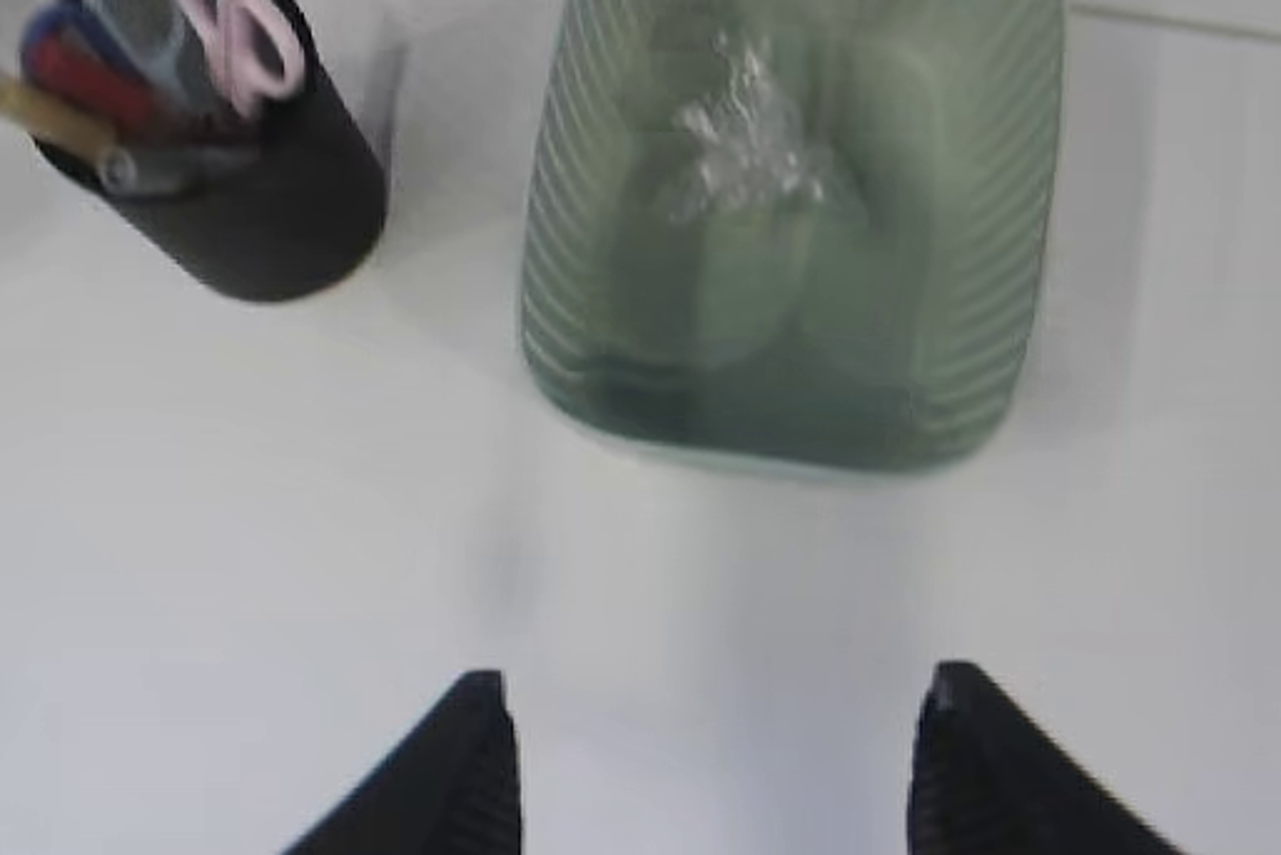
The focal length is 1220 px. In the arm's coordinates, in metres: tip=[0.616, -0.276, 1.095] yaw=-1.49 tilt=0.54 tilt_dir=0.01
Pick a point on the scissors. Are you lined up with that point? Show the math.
Scissors: at (233, 23)
Where the gripper would land: (662, 613)
Offset right in the picture ≈ -0.123 m
Offset up in the picture ≈ 0.173 m
Picture right, in the arm's axes = (cos(yaw), sin(yaw)) = (cos(-1.49), sin(-1.49)) = (0.081, -0.997)
Picture up, in the arm's axes = (-sin(yaw), cos(yaw)) = (0.997, 0.081)
Move = offset right · picture right + offset up · picture up = -0.123 · (0.081, -0.997) + 0.173 · (0.997, 0.081) = (0.163, 0.137) m
Target = tip + move = (0.616, -0.276) + (0.163, 0.137) = (0.779, -0.139) m
Length of the move = √(0.163² + 0.137²) = 0.213 m
Lined up (within 0.02 m)? 0.213 ≥ 0.02, so no
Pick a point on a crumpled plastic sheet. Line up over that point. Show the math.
Crumpled plastic sheet: at (741, 123)
Where the gripper would land: (662, 613)
Offset right in the picture ≈ 0.031 m
Offset up in the picture ≈ 0.180 m
Picture right, in the arm's axes = (cos(yaw), sin(yaw)) = (cos(-1.49), sin(-1.49)) = (0.081, -0.997)
Picture up, in the arm's axes = (-sin(yaw), cos(yaw)) = (0.997, 0.081)
Move = offset right · picture right + offset up · picture up = 0.031 · (0.081, -0.997) + 0.180 · (0.997, 0.081) = (0.182, -0.016) m
Target = tip + move = (0.616, -0.276) + (0.182, -0.016) = (0.798, -0.292) m
Length of the move = √(0.182² + (-0.016)²) = 0.183 m
Already lined up (within 0.02 m)? 0.183 ≥ 0.02, so no
